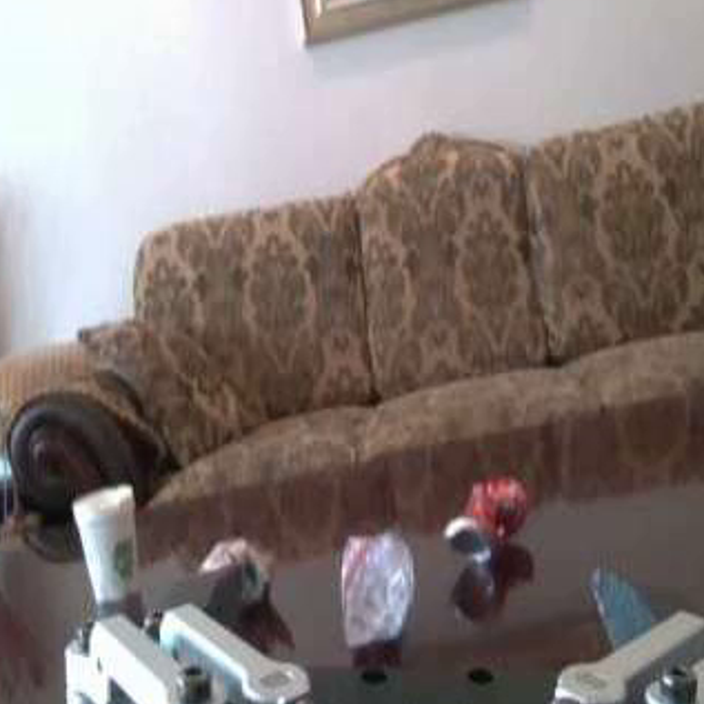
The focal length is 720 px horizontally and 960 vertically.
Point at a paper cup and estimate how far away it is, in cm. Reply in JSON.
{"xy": [103, 514], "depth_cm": 86.6}
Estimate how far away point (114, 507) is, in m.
0.850
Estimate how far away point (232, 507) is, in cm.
117.1
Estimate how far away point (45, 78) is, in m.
2.667
